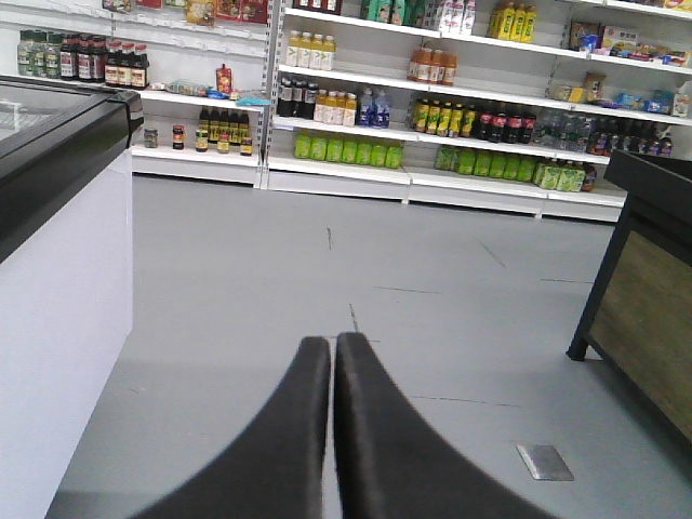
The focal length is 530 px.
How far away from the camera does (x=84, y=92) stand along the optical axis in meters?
0.95

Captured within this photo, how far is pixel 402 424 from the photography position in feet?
0.30

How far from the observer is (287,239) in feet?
8.47

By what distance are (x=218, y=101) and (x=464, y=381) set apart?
212.3 cm

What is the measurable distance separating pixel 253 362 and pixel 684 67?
126.26 inches

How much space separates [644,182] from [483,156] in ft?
6.57

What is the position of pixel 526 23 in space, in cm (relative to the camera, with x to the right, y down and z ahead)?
(113.4, -125.2, 316.8)

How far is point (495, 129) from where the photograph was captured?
11.115ft

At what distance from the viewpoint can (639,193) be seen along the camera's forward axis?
5.271 feet

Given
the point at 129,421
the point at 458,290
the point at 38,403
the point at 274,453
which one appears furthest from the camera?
the point at 458,290

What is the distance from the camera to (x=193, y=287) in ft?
6.69

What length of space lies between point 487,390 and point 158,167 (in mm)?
2258

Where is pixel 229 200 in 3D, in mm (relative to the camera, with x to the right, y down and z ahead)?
(-572, -198, 2973)

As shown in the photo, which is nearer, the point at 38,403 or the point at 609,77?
the point at 38,403

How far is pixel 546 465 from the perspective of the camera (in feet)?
4.68

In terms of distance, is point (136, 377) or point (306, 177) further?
point (306, 177)

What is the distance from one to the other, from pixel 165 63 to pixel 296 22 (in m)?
0.84

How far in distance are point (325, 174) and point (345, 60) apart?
764mm

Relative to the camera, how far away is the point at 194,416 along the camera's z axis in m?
1.41

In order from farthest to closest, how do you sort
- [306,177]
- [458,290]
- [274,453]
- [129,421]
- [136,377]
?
[306,177] > [458,290] > [136,377] > [129,421] > [274,453]

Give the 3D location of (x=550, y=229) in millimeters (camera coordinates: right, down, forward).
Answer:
(1337, -40, 3301)

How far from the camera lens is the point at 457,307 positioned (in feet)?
7.14

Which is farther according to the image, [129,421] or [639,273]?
[639,273]
